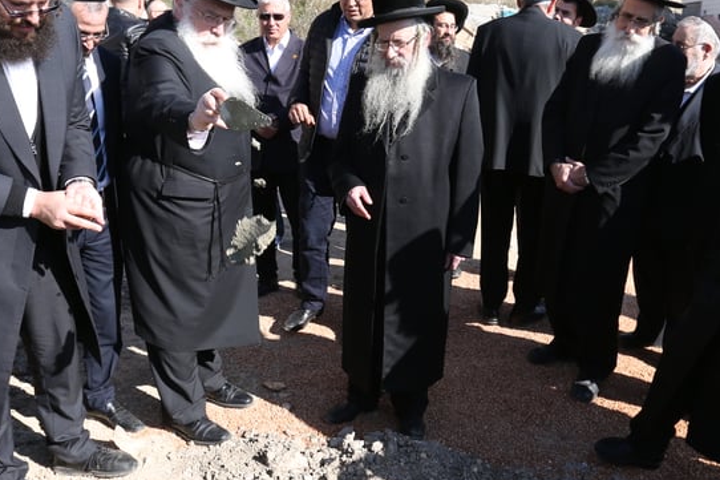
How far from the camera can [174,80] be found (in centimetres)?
347

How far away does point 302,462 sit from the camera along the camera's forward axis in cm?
357

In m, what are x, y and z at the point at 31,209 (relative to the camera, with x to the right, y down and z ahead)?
(-1.19, -0.11, 2.73)

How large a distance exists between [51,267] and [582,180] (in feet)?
8.99

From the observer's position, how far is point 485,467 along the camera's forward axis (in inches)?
141

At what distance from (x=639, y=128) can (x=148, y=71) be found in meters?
2.55

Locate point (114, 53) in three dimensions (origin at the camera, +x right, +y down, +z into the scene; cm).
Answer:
(-130, -98, 404)

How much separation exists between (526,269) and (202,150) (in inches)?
103

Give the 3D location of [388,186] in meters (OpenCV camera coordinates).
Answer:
(0.14, -0.26, 3.73)

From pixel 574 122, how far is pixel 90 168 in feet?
8.75

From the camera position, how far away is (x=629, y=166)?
4096 mm

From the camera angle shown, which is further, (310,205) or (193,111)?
(310,205)

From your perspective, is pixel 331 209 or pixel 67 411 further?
pixel 331 209

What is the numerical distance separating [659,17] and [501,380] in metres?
2.23

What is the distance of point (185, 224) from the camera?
11.7 feet

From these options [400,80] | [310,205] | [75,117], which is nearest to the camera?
[75,117]

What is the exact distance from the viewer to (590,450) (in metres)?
3.83

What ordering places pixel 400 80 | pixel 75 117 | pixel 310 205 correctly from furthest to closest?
pixel 310 205
pixel 400 80
pixel 75 117

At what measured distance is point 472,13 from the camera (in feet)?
86.7

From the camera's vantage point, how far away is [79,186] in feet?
9.45

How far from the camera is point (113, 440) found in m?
3.84

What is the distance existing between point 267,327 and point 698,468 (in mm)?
2791

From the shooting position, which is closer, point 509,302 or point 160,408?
point 160,408
